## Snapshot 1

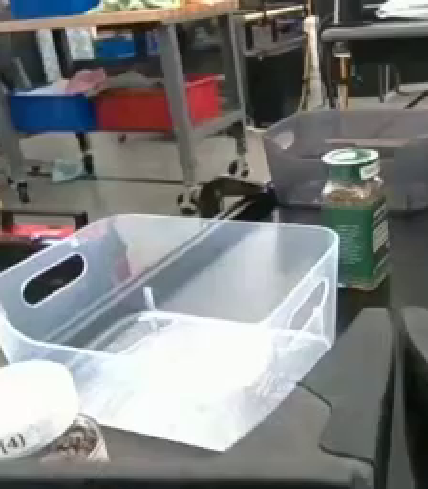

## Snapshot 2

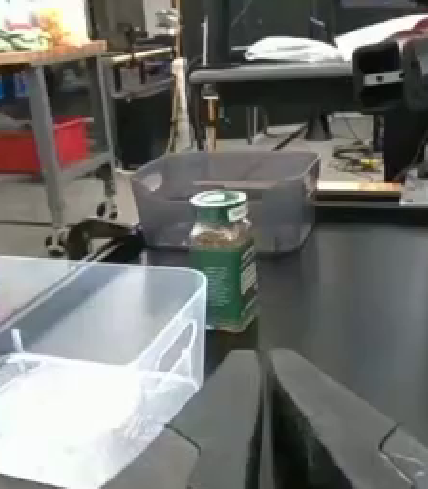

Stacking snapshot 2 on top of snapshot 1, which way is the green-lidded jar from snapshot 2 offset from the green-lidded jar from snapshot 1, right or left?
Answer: left
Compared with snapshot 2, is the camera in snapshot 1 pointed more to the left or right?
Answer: left
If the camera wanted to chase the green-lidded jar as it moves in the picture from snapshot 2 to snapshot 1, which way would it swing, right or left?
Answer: right
